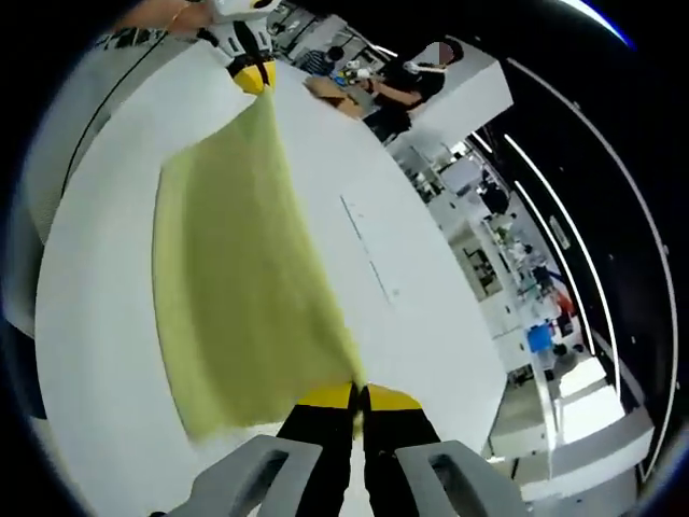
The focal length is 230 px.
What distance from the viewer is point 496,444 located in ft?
5.73

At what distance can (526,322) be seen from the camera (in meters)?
1.77

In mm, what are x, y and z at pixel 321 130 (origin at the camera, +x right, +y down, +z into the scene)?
(-119, -508, 662)

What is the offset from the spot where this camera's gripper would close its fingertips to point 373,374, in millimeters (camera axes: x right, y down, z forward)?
(14, 88, 193)

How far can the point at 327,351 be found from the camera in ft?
0.43

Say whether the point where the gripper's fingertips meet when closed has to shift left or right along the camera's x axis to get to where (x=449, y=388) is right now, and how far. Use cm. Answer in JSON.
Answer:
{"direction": "right", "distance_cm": 19.8}

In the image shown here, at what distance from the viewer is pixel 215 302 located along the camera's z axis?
0.578 ft

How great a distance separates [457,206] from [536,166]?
3555 mm

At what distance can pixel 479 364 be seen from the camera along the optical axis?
24.09 inches

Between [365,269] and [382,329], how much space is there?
118 mm

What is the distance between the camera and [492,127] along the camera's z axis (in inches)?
148.39

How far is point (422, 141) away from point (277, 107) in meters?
2.45

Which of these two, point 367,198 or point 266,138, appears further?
point 367,198

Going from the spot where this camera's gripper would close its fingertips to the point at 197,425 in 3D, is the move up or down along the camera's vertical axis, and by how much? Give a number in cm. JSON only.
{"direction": "down", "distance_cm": 8.1}

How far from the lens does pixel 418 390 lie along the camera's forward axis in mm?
369

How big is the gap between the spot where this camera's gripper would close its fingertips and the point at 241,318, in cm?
11.1

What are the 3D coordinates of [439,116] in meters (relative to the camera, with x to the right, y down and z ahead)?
(1.010, -1.951, 2.114)

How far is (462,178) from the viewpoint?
6.703 feet

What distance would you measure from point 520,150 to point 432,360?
17.600 ft

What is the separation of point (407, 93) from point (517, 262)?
5.22 metres

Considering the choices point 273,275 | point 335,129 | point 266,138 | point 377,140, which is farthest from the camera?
point 377,140

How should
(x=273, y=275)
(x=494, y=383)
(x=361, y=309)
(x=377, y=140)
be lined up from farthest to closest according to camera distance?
(x=377, y=140) → (x=494, y=383) → (x=361, y=309) → (x=273, y=275)

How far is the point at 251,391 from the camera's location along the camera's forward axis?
0.523 feet

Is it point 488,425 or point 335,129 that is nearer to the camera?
point 488,425

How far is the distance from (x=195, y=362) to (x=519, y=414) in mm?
3100

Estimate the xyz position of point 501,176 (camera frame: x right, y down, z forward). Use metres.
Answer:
(3.797, -2.682, 4.663)

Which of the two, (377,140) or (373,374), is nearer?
(373,374)
